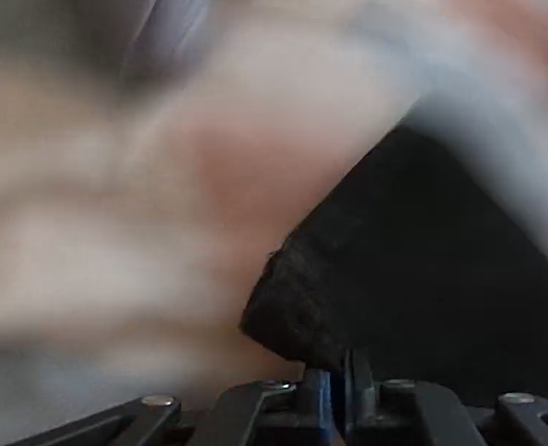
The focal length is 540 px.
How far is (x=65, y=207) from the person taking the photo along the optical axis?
179 millimetres

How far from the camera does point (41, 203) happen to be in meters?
0.178

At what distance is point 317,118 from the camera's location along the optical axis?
0.721 ft

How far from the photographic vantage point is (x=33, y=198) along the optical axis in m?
0.177

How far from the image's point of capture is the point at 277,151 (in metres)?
0.209
